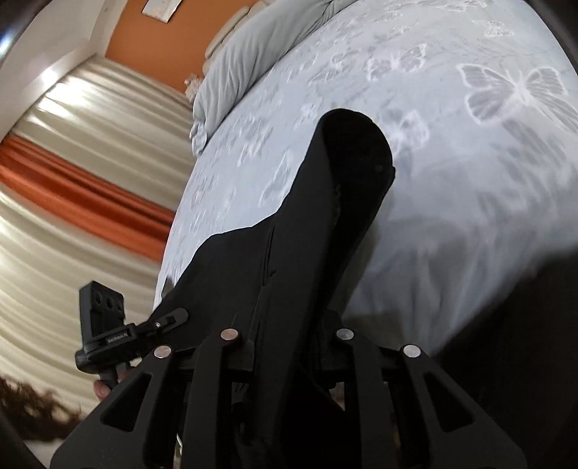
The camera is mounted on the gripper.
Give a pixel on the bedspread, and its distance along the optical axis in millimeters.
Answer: column 469, row 180, 119 millimetres
